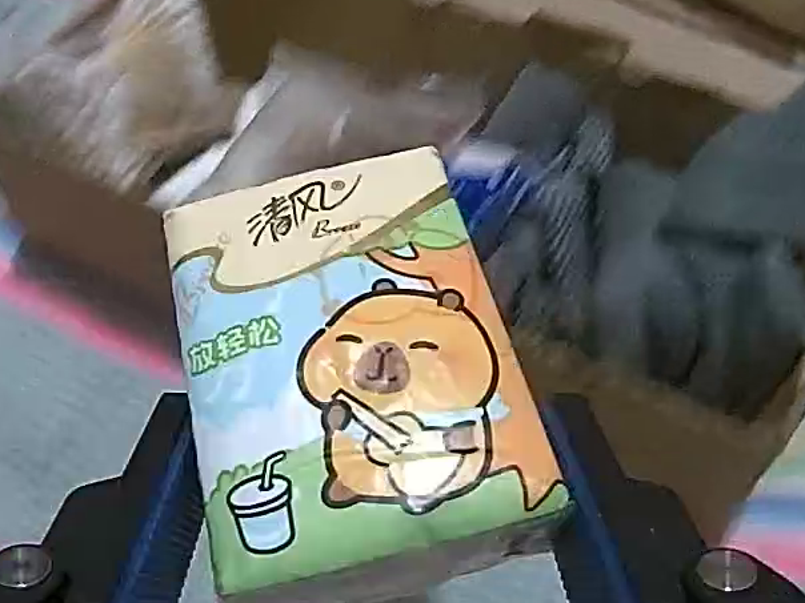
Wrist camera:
In image terms, the vertical direction the cartoon bear must move to reach the cardboard box at (387,31) is up.
Pushing the cartoon bear to the cardboard box at (387,31) moves it, in depth from the camera, farther
